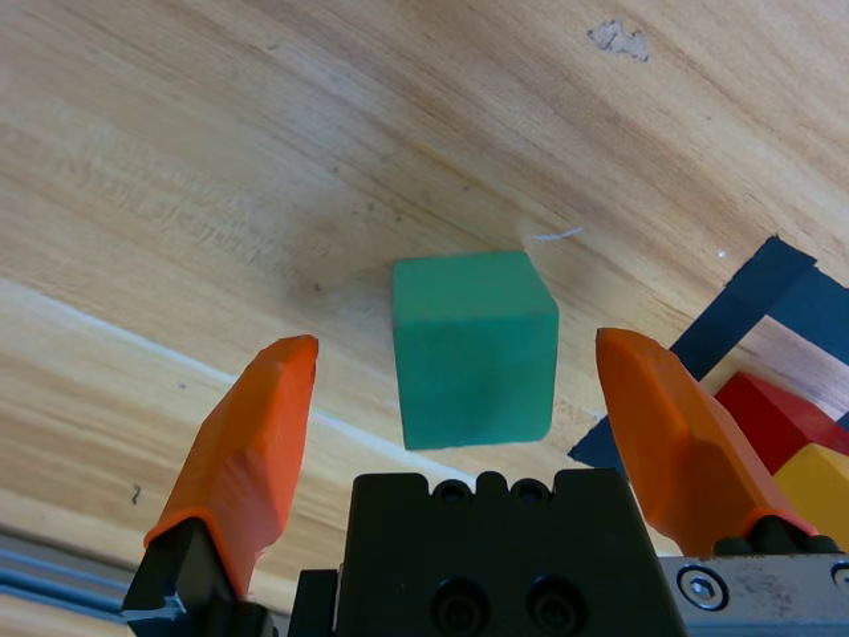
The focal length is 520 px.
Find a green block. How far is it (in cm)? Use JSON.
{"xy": [475, 315], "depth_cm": 12.5}
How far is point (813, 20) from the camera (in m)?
0.132
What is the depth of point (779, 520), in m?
0.079
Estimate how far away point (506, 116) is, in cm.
14.0
